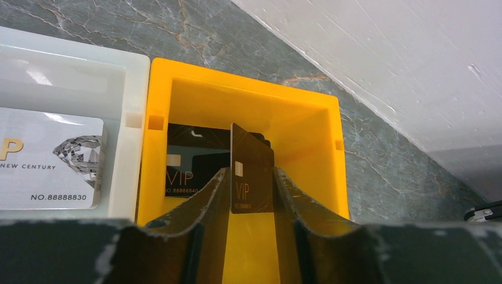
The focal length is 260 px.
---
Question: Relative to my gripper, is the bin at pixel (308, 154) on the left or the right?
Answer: Right

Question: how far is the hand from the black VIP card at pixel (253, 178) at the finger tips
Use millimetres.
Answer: 18 millimeters

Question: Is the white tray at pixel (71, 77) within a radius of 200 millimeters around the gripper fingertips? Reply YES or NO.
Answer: YES

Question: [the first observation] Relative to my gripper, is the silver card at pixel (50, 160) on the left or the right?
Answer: Left

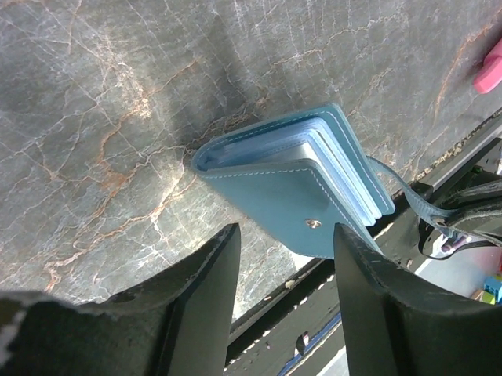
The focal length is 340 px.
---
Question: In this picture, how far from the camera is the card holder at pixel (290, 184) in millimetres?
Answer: 147 millimeters

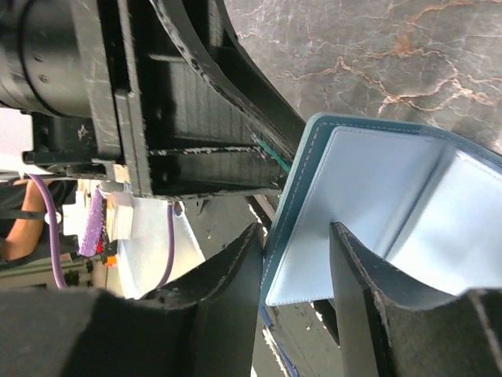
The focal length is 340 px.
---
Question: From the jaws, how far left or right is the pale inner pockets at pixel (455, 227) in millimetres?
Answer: Right by 70 millimeters

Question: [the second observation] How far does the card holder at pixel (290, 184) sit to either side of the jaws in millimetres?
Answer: Right by 2 millimeters

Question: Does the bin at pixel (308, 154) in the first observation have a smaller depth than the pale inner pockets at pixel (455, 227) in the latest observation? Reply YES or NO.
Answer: NO

